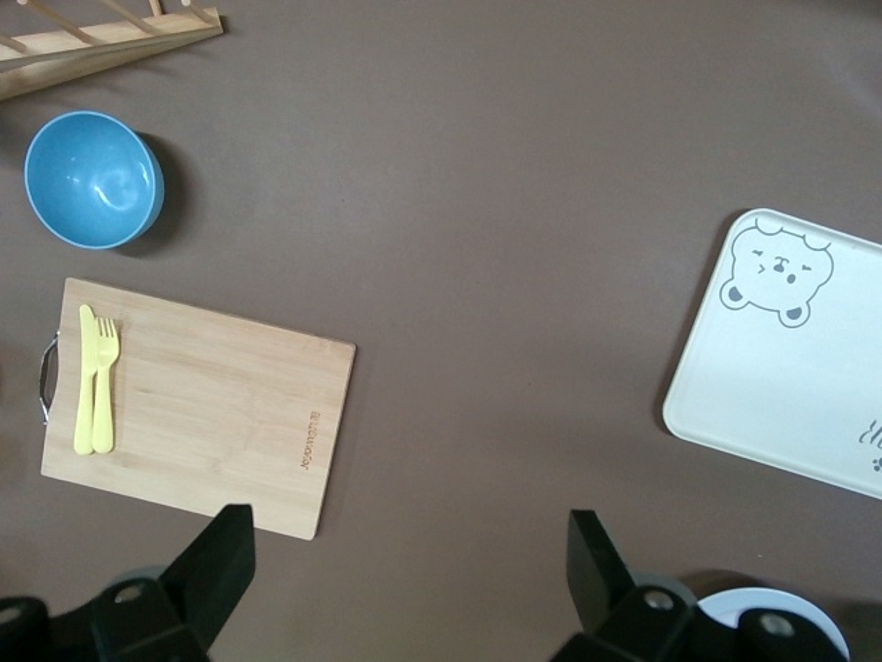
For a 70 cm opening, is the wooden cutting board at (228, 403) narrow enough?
yes
